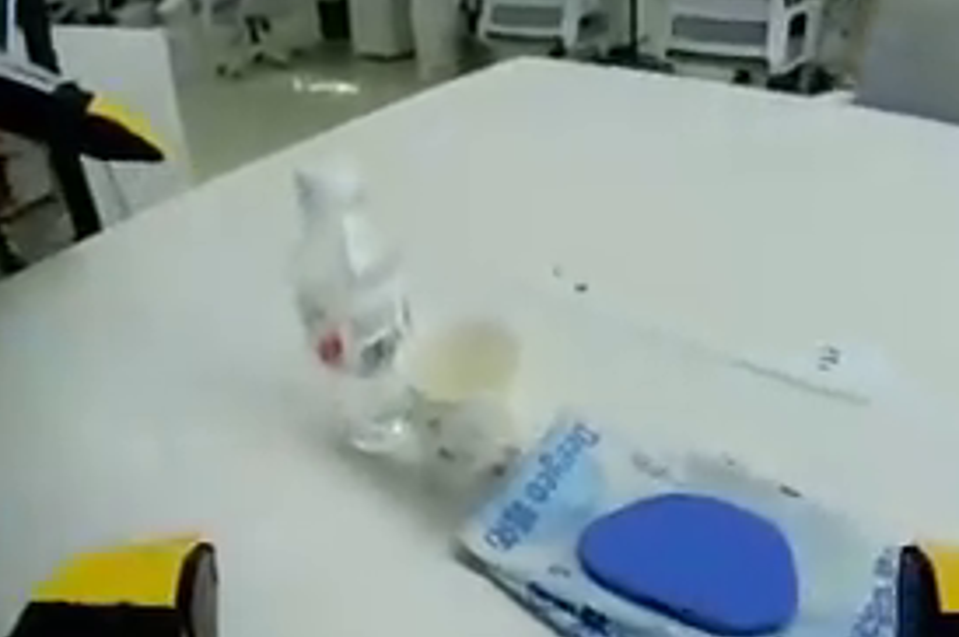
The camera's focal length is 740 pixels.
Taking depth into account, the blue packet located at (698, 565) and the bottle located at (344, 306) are two hundred twenty millimetres apart.
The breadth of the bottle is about sixty millimetres.
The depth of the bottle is three hundred seventy-six millimetres.
